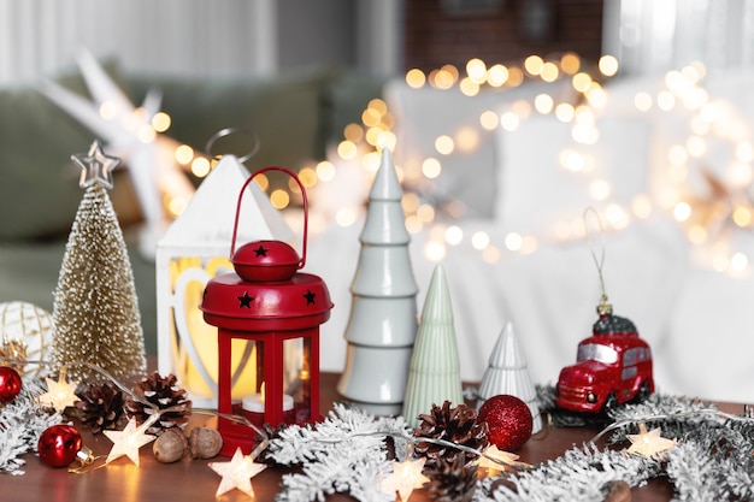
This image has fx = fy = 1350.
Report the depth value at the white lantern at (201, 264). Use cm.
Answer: 117.7 centimetres
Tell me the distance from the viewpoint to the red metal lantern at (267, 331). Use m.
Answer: 1.014 metres
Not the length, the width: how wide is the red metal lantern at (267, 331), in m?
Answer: 0.087 metres
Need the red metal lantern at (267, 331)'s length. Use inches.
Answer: 8.6 inches
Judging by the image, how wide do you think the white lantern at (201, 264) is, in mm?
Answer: 116 millimetres
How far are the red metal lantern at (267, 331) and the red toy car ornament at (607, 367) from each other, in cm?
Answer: 28.7 centimetres
